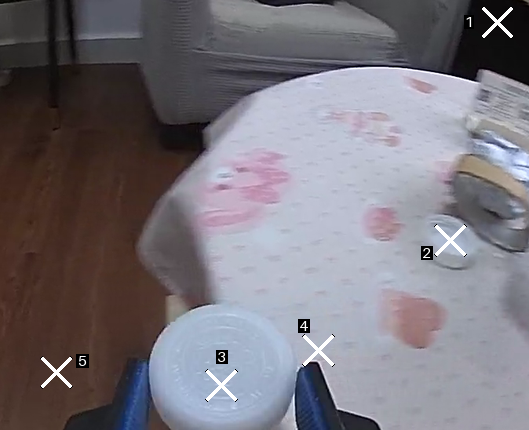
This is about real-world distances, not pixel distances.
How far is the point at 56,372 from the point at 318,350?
About 65.4cm, straight-line.
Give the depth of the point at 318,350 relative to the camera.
18.1cm or so.
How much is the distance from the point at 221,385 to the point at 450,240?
That's roughly 16.5cm.
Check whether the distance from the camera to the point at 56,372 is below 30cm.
No
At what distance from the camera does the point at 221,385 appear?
Around 11.9cm.
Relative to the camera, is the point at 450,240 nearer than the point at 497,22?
Yes
